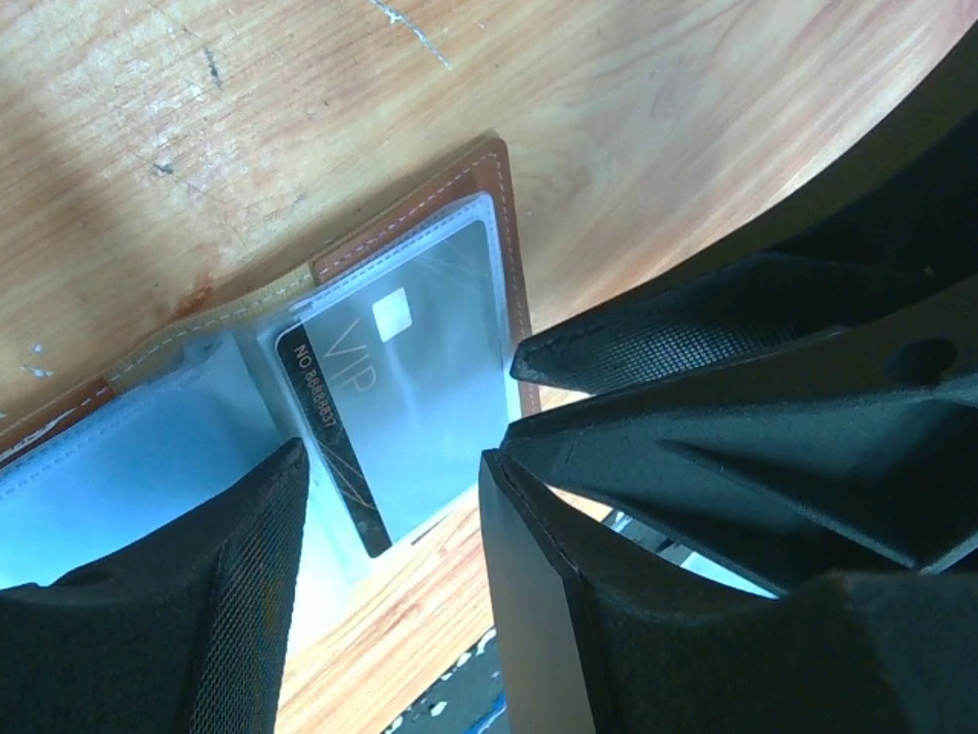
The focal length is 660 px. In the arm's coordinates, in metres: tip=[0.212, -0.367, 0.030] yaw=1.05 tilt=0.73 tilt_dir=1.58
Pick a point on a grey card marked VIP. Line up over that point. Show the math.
Grey card marked VIP: at (410, 375)
Where the gripper would land: (353, 423)
Offset right in the image: about 0.017 m
Offset up in the image: about 0.008 m
Image right, in the arm's axes = (cos(yaw), sin(yaw)) = (cos(1.05), sin(1.05)) = (0.498, 0.867)
Image up, in the arm's axes = (-sin(yaw), cos(yaw)) = (-0.867, 0.498)
Move = offset right * image right + offset up * image up = 0.017 * (0.498, 0.867) + 0.008 * (-0.867, 0.498) = (0.002, 0.019) m
Goal = tip + move = (0.212, -0.367) + (0.002, 0.019) = (0.214, -0.348) m
Distance to move = sqrt(0.002^2 + 0.019^2) = 0.019 m
Lined up before the move (within 0.02 m)? 0.019 < 0.02, so yes
